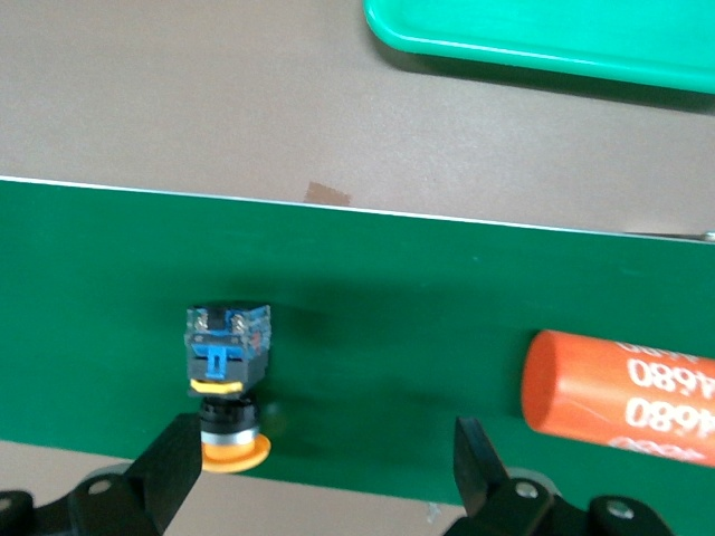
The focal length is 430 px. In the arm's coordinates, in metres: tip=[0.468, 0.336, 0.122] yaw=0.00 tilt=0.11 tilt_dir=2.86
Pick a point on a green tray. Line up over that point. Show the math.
Green tray: at (408, 318)
Where the gripper would land: (350, 376)
Gap right in the picture ≈ 0.029 m
Gap up in the picture ≈ 0.030 m
Picture right, in the arm's axes = (cos(yaw), sin(yaw)) = (cos(0.00), sin(0.00)) = (1.000, 0.000)
Picture up, in the arm's axes = (-sin(yaw), cos(yaw)) = (0.000, 1.000)
Move = gap right * picture right + gap up * picture up = 0.029 * (1.000, 0.000) + 0.030 * (0.000, 1.000) = (0.029, 0.030) m
Goal = tip + move = (0.468, 0.336) + (0.029, 0.030) = (0.497, 0.366) m
Length of the move = sqrt(0.029^2 + 0.030^2) = 0.042 m
Lined up to begin with (within 0.02 m)? 0.042 >= 0.02, so no
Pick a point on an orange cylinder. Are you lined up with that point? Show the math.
Orange cylinder: at (641, 399)
Where the gripper would land: (350, 376)
Gap right in the picture ≈ 0.121 m
Gap up in the picture ≈ 0.005 m, ignoring height (the point only appears below the landing spot because of the viewpoint)
Picture right, in the arm's axes = (cos(yaw), sin(yaw)) = (cos(0.00), sin(0.00)) = (1.000, 0.000)
Picture up, in the arm's axes = (-sin(yaw), cos(yaw)) = (0.000, 1.000)
Move = gap right * picture right + gap up * picture up = 0.121 * (1.000, 0.000) + 0.005 * (0.000, 1.000) = (0.121, 0.005) m
Goal = tip + move = (0.468, 0.336) + (0.121, 0.005) = (0.589, 0.341) m
Length of the move = sqrt(0.121^2 + 0.005^2) = 0.121 m
Lined up (within 0.02 m)? 0.121 >= 0.02, so no
